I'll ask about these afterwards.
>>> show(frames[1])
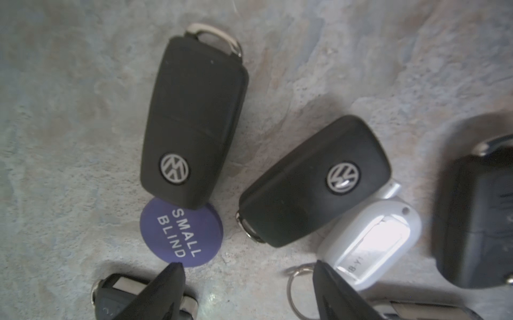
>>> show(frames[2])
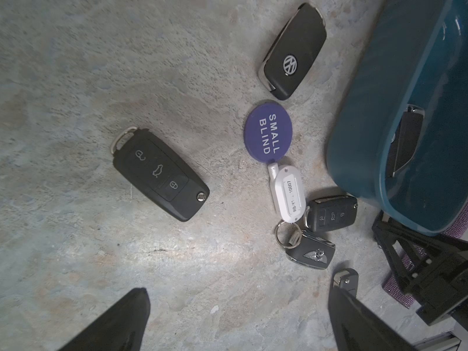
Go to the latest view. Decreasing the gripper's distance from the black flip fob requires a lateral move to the left.
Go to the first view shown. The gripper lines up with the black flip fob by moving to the right.
